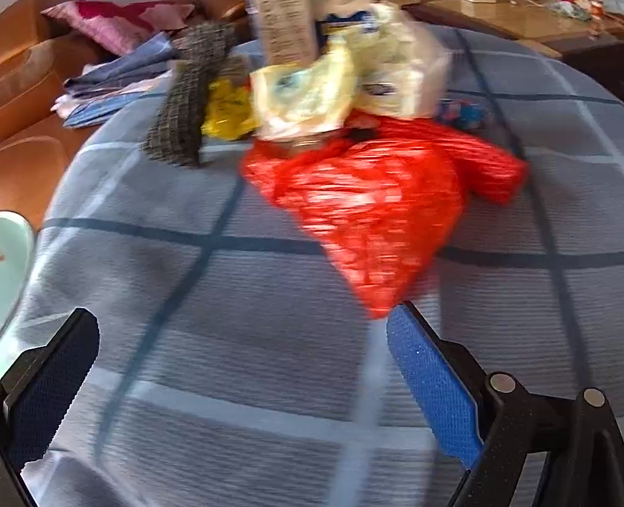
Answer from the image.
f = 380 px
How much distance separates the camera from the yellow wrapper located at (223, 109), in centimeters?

28.2 centimetres.

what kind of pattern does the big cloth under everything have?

it has a plaid pattern of crossing dark and light stripes.

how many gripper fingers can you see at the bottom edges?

two fingers

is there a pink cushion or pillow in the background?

yes, there's a pink one at the top left.

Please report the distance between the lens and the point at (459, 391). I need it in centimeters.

7.6 centimetres.

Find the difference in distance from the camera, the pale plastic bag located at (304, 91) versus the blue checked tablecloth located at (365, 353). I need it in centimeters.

5.5 centimetres.

